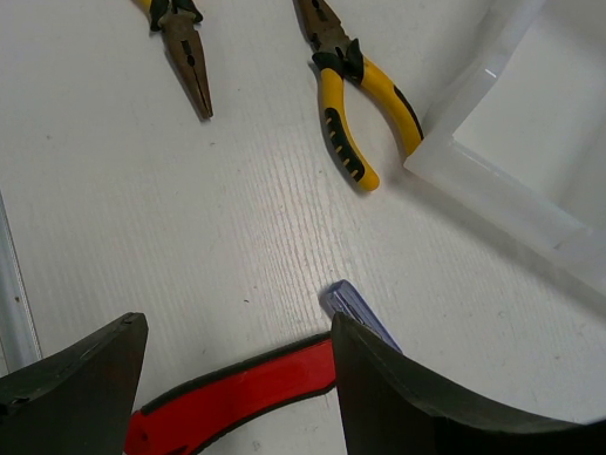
Please estimate how far the pliers at (339,56) lies ahead of the gripper tips along its pointing axis. Answer in mm. Just the number. 219
lateral offset of the pliers at (339,56) from the gripper fingers? Answer in mm. Just the number. Count right as positive. +59
